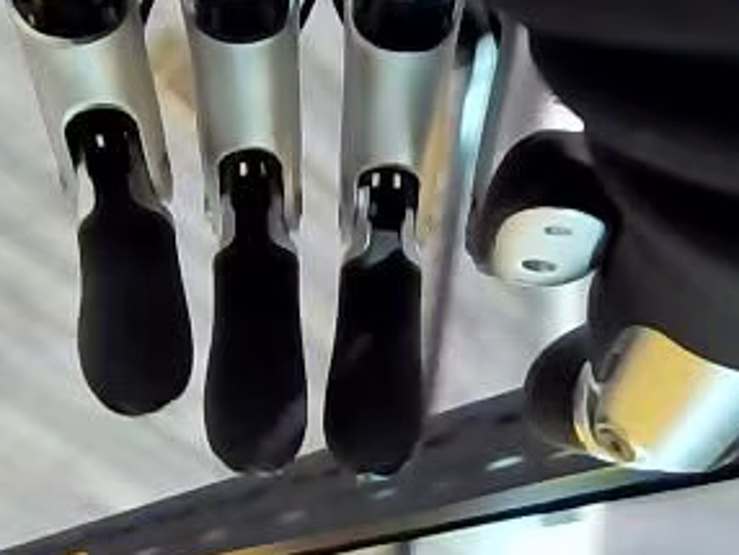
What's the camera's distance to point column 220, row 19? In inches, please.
5.0
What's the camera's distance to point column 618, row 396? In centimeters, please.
10.7
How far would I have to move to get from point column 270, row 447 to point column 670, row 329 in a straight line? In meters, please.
0.078
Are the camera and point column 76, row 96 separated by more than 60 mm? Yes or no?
Yes
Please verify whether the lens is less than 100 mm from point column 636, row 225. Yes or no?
Yes
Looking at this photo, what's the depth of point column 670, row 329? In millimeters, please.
91
